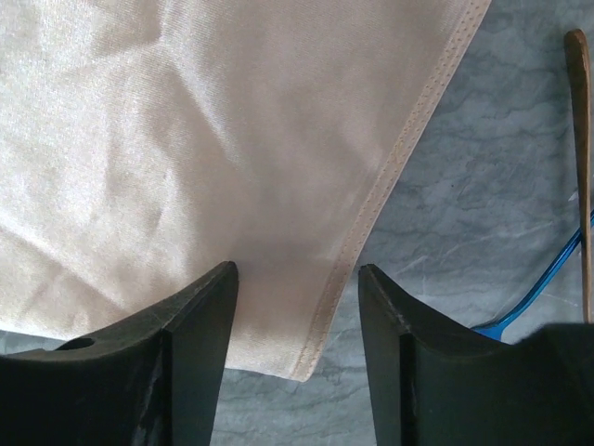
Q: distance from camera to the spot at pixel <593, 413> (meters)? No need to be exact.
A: The spot at pixel <593, 413> sits about 0.03 meters away.
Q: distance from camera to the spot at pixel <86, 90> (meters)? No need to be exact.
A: The spot at pixel <86, 90> sits about 0.12 meters away.
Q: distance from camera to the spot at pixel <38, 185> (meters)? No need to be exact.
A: The spot at pixel <38, 185> sits about 0.13 meters away.
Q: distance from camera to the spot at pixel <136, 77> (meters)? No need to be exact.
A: The spot at pixel <136, 77> sits about 0.12 meters away.
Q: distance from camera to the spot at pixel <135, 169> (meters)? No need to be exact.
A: The spot at pixel <135, 169> sits about 0.13 meters away.
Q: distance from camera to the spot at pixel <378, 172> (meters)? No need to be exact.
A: The spot at pixel <378, 172> sits about 0.15 meters away.
